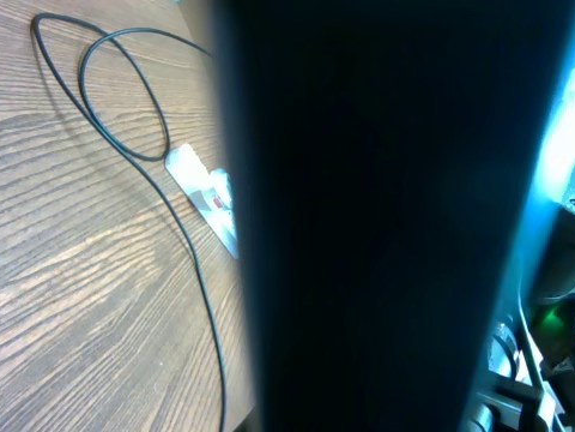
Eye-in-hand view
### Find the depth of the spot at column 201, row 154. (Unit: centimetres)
About 70.6 centimetres.

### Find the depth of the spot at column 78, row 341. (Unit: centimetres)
About 32.1 centimetres.

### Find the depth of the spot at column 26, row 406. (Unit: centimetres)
About 26.8 centimetres.

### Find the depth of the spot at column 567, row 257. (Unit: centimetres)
About 16.8 centimetres.

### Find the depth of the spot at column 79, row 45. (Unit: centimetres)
About 47.8 centimetres.

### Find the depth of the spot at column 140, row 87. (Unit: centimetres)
About 58.3 centimetres.

